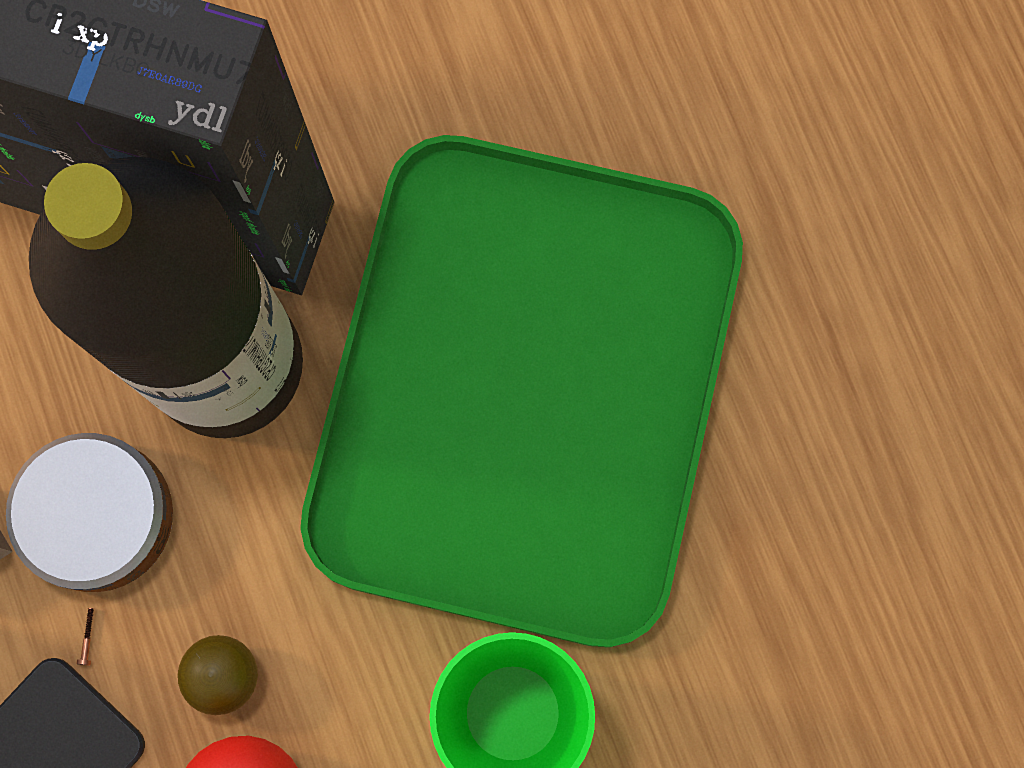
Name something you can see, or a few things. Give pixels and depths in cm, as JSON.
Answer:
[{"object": "can", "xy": [89, 513], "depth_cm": 87.6}, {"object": "bolt", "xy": [86, 640], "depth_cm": 89.2}]

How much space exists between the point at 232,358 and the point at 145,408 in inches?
6.90

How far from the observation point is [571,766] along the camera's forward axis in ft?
2.563

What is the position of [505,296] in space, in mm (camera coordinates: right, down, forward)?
(-4, -50, 930)

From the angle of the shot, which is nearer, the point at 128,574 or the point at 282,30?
the point at 128,574

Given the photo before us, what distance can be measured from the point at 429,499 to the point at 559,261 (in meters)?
0.156

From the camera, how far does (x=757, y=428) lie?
3.016ft

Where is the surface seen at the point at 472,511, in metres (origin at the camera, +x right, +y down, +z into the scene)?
(-0.022, 0.071, 0.908)

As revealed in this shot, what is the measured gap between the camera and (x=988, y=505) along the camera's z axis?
91.1cm

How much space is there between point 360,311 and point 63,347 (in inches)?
6.80

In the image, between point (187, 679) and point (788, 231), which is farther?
point (788, 231)

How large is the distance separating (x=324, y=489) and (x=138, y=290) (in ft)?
0.888

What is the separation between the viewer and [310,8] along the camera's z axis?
38.05 inches

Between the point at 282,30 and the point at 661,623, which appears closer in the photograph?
the point at 661,623

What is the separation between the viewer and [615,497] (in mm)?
909

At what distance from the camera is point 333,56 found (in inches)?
37.83

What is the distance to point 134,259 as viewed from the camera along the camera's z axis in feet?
2.133

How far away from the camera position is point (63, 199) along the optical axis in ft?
2.038
